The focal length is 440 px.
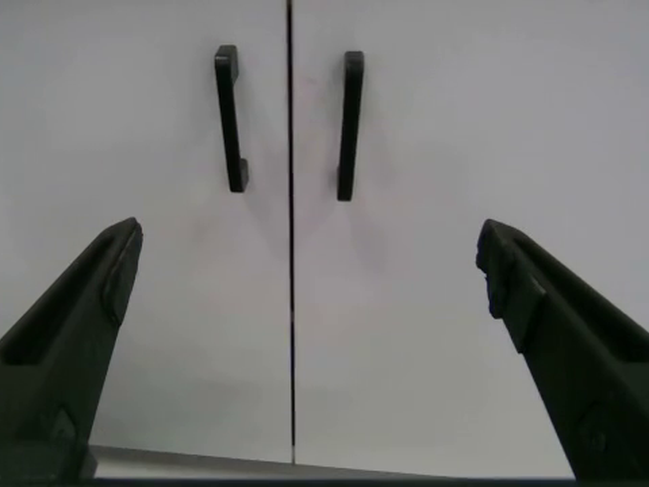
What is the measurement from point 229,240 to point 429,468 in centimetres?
48.9

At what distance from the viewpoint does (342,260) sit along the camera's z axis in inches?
15.37

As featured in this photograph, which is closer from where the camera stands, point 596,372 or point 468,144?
point 596,372

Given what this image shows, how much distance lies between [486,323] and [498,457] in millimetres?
299

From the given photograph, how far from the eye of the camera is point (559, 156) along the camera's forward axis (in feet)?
1.059

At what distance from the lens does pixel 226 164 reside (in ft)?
1.079

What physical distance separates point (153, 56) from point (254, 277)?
206 mm

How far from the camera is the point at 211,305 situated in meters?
0.431

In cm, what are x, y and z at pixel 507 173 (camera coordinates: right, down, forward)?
(13.2, -5.0, 33.2)

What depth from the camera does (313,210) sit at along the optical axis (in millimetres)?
357

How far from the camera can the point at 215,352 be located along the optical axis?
479mm

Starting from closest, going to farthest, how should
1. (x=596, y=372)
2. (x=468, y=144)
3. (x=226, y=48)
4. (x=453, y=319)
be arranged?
(x=596, y=372) < (x=226, y=48) < (x=468, y=144) < (x=453, y=319)

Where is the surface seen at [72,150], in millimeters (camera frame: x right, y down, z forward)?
(-195, -72, 323)

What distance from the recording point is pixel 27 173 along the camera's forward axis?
0.337m

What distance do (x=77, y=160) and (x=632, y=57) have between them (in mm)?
381

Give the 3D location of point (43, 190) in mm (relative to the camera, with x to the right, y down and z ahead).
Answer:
(-235, -45, 347)

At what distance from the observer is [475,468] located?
650 millimetres

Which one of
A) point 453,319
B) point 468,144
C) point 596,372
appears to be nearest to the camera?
point 596,372

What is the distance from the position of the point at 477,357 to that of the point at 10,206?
474 mm

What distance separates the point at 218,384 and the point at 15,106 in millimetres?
363

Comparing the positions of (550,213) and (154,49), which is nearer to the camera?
(154,49)

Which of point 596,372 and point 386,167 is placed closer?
point 596,372

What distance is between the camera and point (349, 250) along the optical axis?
0.383 metres
